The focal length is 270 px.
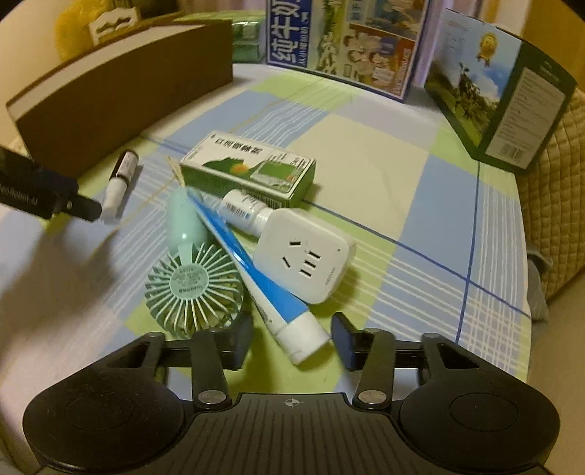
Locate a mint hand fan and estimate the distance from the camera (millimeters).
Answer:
(193, 288), 154 millimeters

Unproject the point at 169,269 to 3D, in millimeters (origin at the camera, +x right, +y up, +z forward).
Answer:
(-79, -10, 161)

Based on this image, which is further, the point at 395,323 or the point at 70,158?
the point at 70,158

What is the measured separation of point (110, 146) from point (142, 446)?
1.181ft

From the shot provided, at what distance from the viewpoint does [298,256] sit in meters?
0.170

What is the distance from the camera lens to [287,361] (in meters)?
0.166

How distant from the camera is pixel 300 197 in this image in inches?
9.32

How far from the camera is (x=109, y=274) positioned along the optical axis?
190 mm

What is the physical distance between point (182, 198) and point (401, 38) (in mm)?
395

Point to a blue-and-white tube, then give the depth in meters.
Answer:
[263, 288], 0.158 meters

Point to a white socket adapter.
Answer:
(303, 255)

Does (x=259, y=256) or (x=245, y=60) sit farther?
(x=245, y=60)

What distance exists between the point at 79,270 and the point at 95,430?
214mm

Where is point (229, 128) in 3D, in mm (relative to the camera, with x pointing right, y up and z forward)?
(-80, 155, 310)

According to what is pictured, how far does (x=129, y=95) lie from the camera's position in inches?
10.08

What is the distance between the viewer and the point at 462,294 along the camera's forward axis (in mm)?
200

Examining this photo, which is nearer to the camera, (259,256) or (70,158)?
(259,256)

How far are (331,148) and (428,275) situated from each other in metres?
0.175

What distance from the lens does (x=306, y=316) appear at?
15.6cm

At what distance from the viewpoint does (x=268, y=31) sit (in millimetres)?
387
